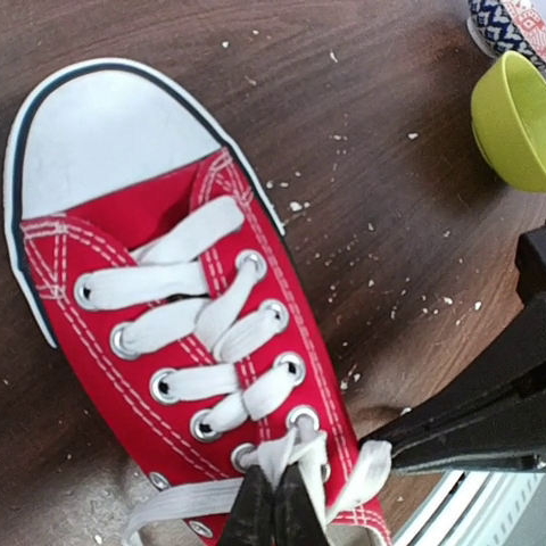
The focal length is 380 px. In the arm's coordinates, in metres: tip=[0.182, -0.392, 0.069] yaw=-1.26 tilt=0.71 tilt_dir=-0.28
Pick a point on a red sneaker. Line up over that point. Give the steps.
Red sneaker: pixel (151, 266)
Where the gripper would land: (208, 434)
Offset right in the picture ≈ -0.031 m
Offset up in the picture ≈ 0.057 m
Picture right, in the arm's axes = (cos(yaw), sin(yaw)) = (cos(-1.26), sin(-1.26)) = (0.306, -0.952)
Picture up, in the arm's axes = (-sin(yaw), cos(yaw)) = (0.952, 0.306)
Move = offset right · picture right + offset up · picture up = -0.031 · (0.306, -0.952) + 0.057 · (0.952, 0.306) = (0.045, 0.047) m
New position = tip + move = (0.182, -0.392) + (0.045, 0.047) = (0.227, -0.345) m
Distance to move = √(0.045² + 0.047²) = 0.065 m
Lined up before the move (within 0.02 m)? 0.065 ≥ 0.02, so no
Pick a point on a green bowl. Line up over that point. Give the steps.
Green bowl: pixel (523, 135)
Where the gripper would land: (208, 434)
Offset right in the picture ≈ 0.173 m
Offset up in the picture ≈ 0.159 m
Picture right, in the arm's axes = (cos(yaw), sin(yaw)) = (cos(-1.26), sin(-1.26)) = (0.306, -0.952)
Picture up, in the arm's axes = (-sin(yaw), cos(yaw)) = (0.952, 0.306)
Move = offset right · picture right + offset up · picture up = 0.173 · (0.306, -0.952) + 0.159 · (0.952, 0.306) = (0.204, -0.116) m
New position = tip + move = (0.182, -0.392) + (0.204, -0.116) = (0.386, -0.508) m
Distance to move = √(0.204² + (-0.116)²) = 0.235 m
Lined up before the move (within 0.02 m)? 0.235 ≥ 0.02, so no
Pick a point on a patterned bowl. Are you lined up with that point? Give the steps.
Patterned bowl: pixel (503, 25)
Where the gripper would land: (208, 434)
Offset right in the picture ≈ 0.208 m
Offset up in the picture ≈ 0.283 m
Picture right, in the arm's axes = (cos(yaw), sin(yaw)) = (cos(-1.26), sin(-1.26)) = (0.306, -0.952)
Picture up, in the arm's axes = (-sin(yaw), cos(yaw)) = (0.952, 0.306)
Move = offset right · picture right + offset up · picture up = 0.208 · (0.306, -0.952) + 0.283 · (0.952, 0.306) = (0.333, -0.111) m
New position = tip + move = (0.182, -0.392) + (0.333, -0.111) = (0.515, -0.503) m
Distance to move = √(0.333² + (-0.111)²) = 0.351 m
Lined up (within 0.02 m)? 0.351 ≥ 0.02, so no
